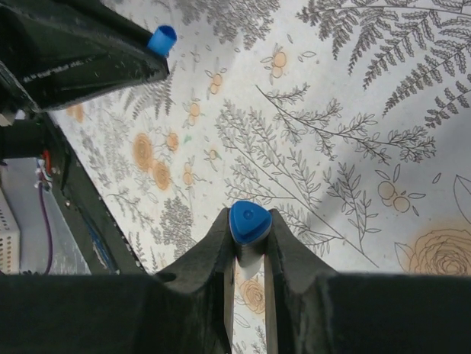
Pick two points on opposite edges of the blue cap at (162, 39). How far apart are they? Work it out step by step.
Physical size ≈ 1.7 cm
Endpoints: (155, 52), (171, 27)
Size in the image = √((171 − 155)² + (52 − 27)²) = 30 px
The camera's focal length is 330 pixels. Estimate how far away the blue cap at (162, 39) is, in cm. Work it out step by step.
Distance from the camera = focal length × physical size ÷ size in the image = 330 × 1.7 ÷ 30 = 18.7 cm
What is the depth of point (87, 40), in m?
0.181
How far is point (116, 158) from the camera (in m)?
0.386
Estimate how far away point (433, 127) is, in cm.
15.6
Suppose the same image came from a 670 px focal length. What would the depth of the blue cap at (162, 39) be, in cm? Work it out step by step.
Distance from the camera = focal length × physical size ÷ size in the image = 670 × 1.7 ÷ 30 = 38.0 cm
